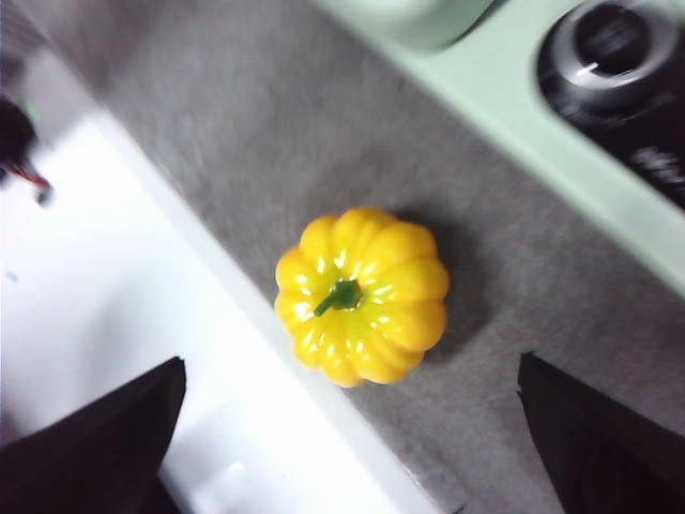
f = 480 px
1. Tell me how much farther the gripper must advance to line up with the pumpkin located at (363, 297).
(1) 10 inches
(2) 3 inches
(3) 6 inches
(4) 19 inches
(2) 3 inches
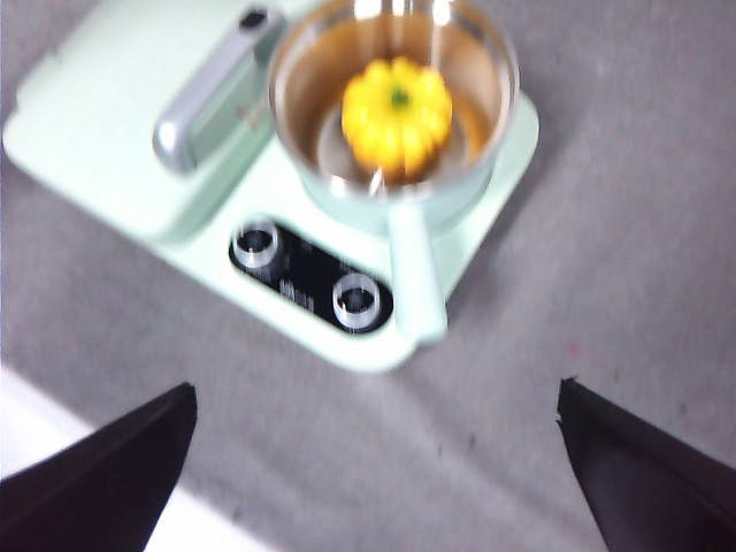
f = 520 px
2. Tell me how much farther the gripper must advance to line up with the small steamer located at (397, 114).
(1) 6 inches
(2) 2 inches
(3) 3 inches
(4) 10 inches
(4) 10 inches
